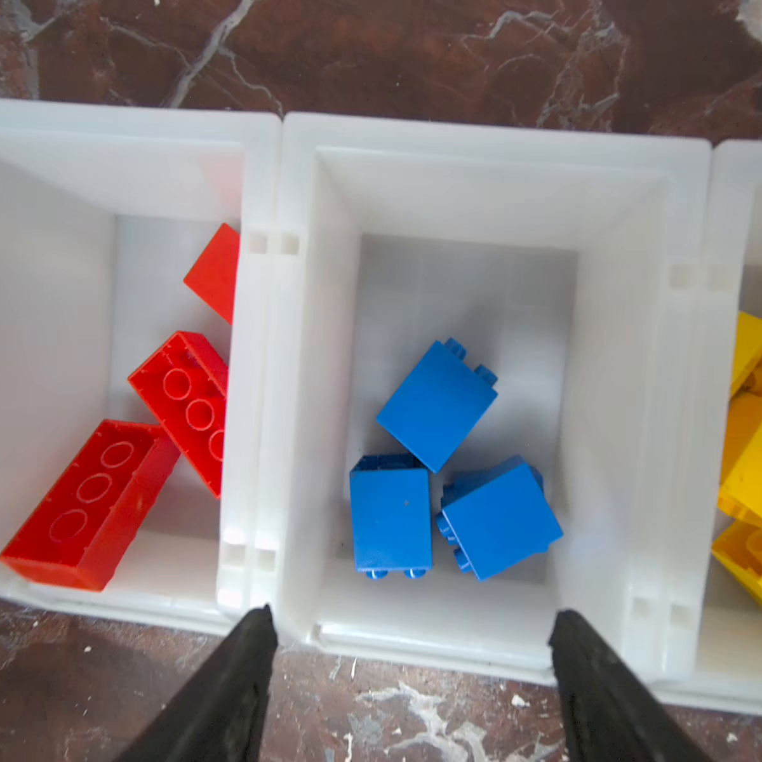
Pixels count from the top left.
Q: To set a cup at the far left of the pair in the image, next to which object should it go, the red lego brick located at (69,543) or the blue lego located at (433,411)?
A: the red lego brick
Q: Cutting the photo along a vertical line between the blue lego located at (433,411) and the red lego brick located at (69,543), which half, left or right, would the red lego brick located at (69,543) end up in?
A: left
